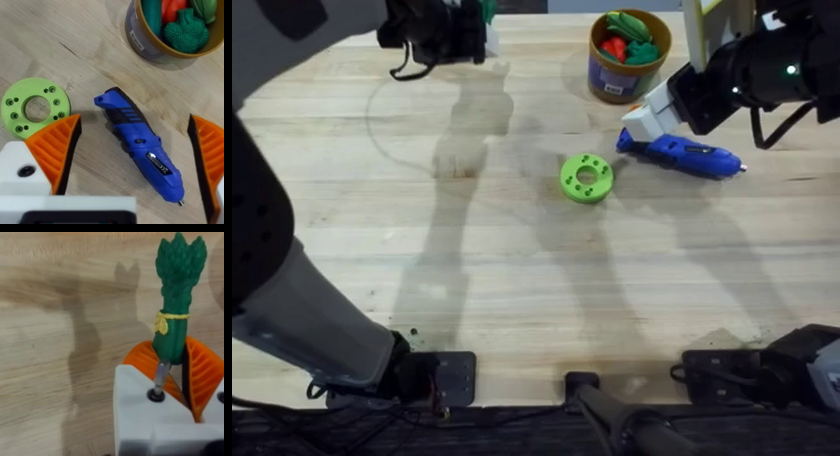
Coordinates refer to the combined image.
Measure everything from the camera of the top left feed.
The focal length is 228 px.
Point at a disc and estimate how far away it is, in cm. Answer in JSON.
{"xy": [35, 107], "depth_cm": 32.3}
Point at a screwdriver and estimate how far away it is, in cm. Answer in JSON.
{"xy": [141, 146], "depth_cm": 31.2}
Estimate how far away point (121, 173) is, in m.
0.35
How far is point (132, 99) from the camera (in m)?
0.36
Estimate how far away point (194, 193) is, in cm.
38.1
